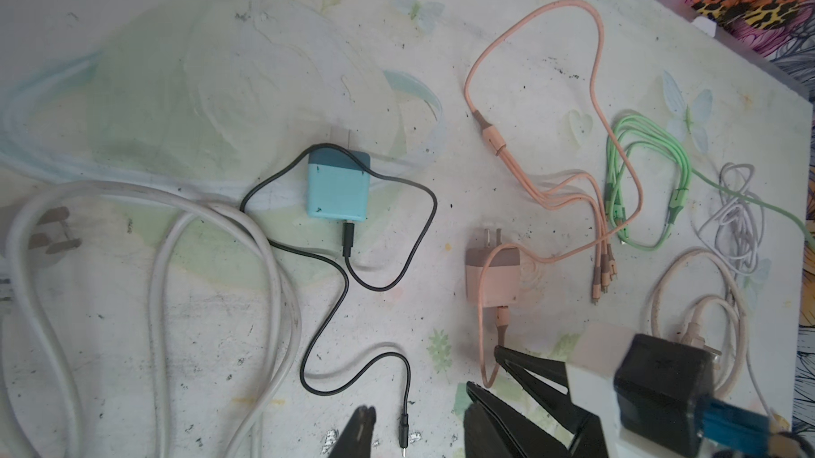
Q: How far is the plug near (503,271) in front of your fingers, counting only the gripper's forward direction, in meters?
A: around 0.158m
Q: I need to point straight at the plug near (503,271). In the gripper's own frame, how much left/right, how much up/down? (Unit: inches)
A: right 2.9in, down 1.5in
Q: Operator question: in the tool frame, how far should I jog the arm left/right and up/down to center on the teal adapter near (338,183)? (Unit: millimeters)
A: left 52mm, up 36mm
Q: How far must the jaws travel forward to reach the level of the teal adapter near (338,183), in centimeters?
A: around 14.1cm
